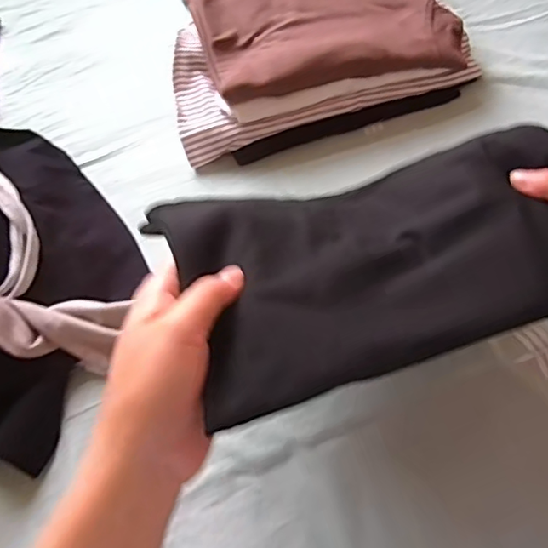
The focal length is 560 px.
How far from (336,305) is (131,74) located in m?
0.52

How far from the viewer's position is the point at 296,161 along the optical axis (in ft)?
2.02

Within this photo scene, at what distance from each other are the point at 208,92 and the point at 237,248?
324 mm

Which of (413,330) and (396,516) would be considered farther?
(396,516)

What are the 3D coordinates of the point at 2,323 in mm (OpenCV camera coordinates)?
(-210, 34, 472)

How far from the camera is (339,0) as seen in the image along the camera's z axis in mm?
638

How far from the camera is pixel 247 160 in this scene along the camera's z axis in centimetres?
61.9

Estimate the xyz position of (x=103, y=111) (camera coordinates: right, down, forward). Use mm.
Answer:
(-203, -198, 675)

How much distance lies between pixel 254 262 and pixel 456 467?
0.26 metres

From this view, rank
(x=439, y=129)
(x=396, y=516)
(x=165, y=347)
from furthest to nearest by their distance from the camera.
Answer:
(x=439, y=129), (x=396, y=516), (x=165, y=347)

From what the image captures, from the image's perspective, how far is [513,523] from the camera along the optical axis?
1.483 ft

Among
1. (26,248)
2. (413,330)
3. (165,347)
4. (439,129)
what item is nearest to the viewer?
(165,347)

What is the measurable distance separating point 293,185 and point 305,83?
0.11 metres

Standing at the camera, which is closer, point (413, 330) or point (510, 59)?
point (413, 330)

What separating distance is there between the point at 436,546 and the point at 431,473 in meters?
0.05

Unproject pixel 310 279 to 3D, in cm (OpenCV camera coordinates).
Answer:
(2.2, 0.1, 32.9)

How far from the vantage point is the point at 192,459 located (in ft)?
0.99

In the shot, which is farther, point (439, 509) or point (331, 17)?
point (331, 17)

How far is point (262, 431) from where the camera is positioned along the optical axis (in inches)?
18.44

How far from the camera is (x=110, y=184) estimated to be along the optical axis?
0.61m

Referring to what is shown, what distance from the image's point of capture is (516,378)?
474 millimetres

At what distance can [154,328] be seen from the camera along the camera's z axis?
11.54 inches

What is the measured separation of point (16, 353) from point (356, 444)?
0.28 m
